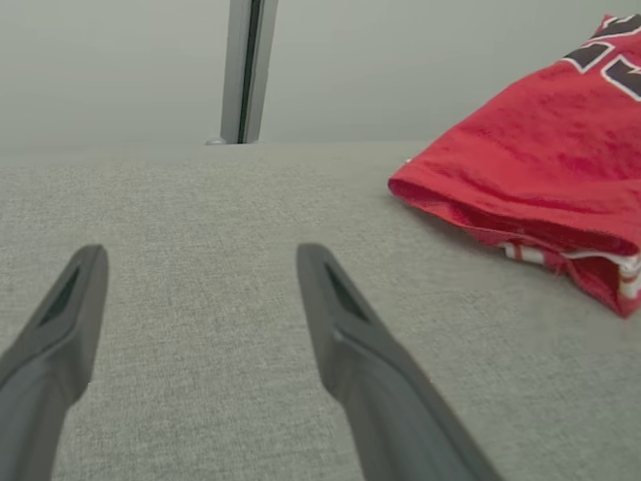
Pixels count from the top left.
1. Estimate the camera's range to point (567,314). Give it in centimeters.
27.8
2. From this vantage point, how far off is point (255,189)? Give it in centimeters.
33.6
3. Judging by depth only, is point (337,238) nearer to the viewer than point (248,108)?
Yes
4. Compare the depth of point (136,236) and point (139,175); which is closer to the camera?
point (136,236)
